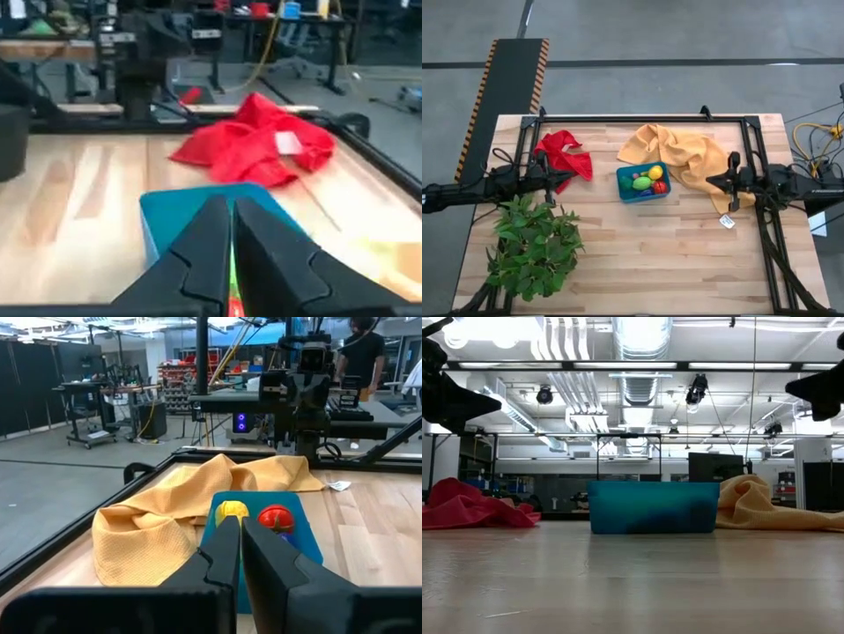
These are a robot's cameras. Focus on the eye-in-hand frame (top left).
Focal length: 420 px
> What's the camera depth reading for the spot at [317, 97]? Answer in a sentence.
The depth is 448.4 cm.
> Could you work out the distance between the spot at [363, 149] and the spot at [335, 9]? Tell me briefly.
Approximately 451.6 cm.
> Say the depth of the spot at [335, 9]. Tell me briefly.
Somewhere near 473.8 cm.
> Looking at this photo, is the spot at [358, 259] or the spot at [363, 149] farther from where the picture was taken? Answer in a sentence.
I'd go with the spot at [363, 149].
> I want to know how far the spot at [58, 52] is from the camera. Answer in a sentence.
It's roughly 163.3 cm from the lens.
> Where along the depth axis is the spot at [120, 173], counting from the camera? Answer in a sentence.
The depth is 59.3 cm.
